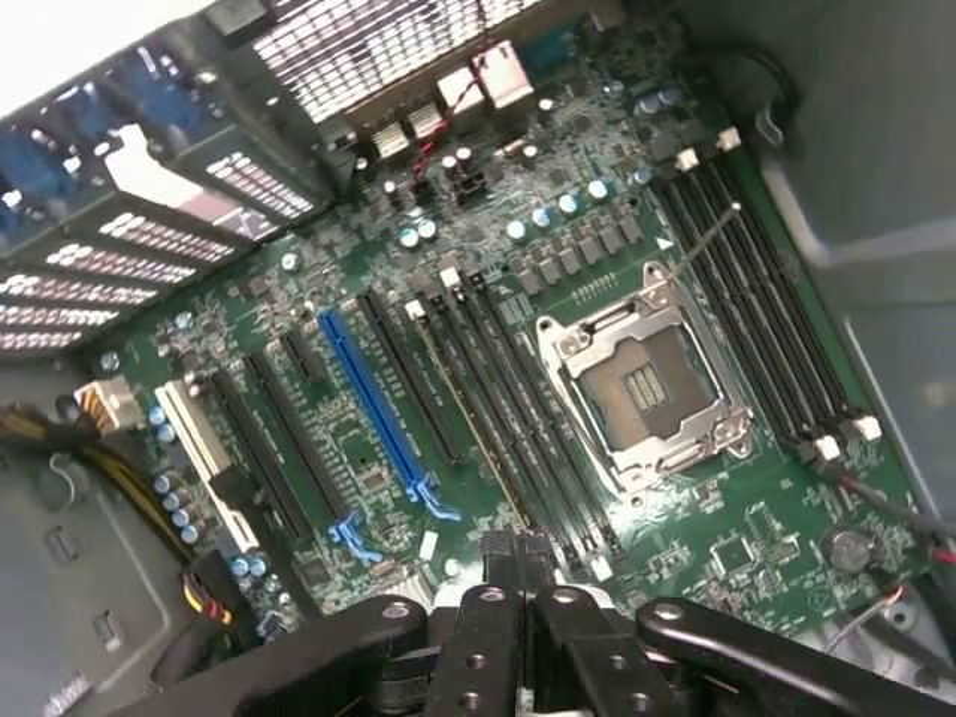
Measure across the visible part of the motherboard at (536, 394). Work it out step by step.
True size ≈ 30.8 cm
Opposite edges: (218, 548), (800, 267)
Apparent size = √((800 − 218)² + (548 − 267)²) = 646 px
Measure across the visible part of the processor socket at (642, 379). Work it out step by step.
True size ≈ 8.4 cm
Opposite edges: (606, 307), (686, 467)
Apparent size = √((686 − 606)² + (467 − 307)²) = 179 px
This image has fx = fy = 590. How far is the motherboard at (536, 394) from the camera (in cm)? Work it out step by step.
Depth = focal length × true size ÷ apparent size = 590 × 30.8 ÷ 646 = 28.1 cm
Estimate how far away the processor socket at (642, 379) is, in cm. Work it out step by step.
Depth = focal length × true size ÷ apparent size = 590 × 8.4 ÷ 179 = 27.7 cm
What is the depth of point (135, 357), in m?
0.282
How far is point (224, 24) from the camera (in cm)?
13.9
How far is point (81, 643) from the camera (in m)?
0.216
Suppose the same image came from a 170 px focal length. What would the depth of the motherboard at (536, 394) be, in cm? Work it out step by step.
Depth = focal length × true size ÷ apparent size = 170 × 30.8 ÷ 646 = 8.1 cm
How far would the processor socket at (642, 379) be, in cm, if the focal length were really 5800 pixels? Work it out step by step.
Depth = focal length × true size ÷ apparent size = 5800 × 8.4 ÷ 179 = 272.2 cm
